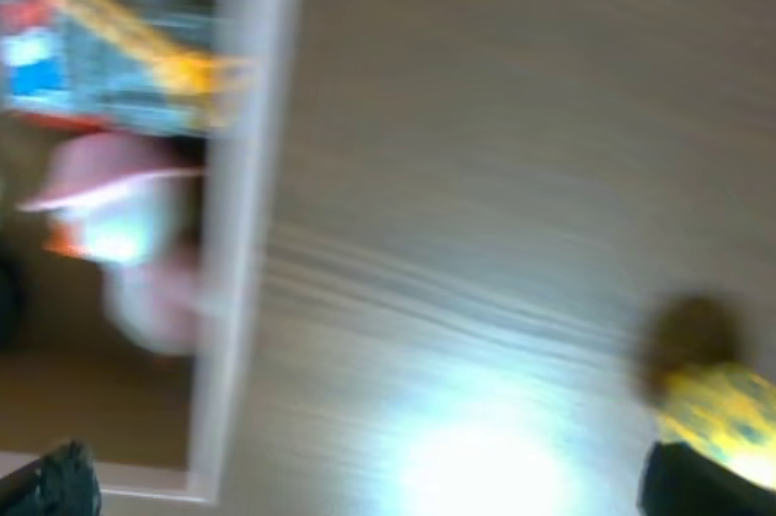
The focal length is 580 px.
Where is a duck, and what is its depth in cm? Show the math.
Pixel: (114, 198)
Edges: (66, 143), (202, 298)
Span in pixels = √((202 − 66)² + (298 − 143)²) = 206 px
True span ≈ 8.1 cm
Depth = focal length × true span / span in pixels = 580 × 8.1 / 206 = 22.8 cm
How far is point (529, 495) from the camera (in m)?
0.363
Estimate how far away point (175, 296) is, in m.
0.248
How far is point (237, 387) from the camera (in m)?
0.322
